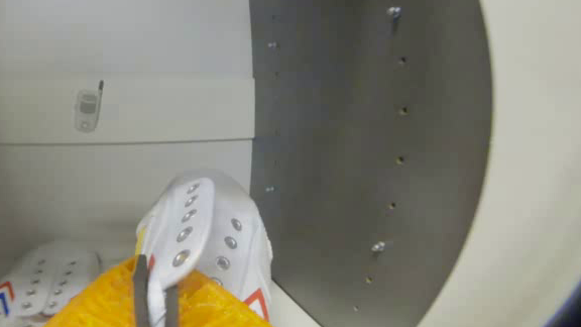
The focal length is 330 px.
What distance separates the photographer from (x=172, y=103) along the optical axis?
0.308m

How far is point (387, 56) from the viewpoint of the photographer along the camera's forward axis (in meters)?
0.182

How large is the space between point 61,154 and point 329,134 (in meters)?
0.245

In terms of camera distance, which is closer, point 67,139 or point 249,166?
point 67,139

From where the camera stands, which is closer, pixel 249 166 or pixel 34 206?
pixel 34 206

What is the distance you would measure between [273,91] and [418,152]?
0.586 feet

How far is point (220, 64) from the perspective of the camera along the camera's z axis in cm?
32.8

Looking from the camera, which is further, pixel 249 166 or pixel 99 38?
pixel 249 166

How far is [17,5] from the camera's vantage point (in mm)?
203

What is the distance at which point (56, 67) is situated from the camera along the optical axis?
0.789ft

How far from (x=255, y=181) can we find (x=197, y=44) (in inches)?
6.96

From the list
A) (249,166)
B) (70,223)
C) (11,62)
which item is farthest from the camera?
(249,166)

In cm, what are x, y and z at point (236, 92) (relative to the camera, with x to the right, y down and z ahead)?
(-5.5, -8.6, 33.9)

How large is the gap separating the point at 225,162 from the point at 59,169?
0.571ft

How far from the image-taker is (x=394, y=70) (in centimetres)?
18.0

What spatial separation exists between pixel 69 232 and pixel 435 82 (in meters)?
0.348

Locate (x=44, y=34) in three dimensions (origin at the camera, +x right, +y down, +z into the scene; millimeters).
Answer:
(-225, -142, 227)

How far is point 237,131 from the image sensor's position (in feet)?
1.141

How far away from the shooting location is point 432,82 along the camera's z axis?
0.517 feet

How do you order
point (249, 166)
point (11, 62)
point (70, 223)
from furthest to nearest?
point (249, 166) > point (70, 223) > point (11, 62)

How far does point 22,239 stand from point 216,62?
30.5 cm

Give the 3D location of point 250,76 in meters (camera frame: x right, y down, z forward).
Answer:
(-0.040, -0.108, 0.348)

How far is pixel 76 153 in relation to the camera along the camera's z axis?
0.876 ft
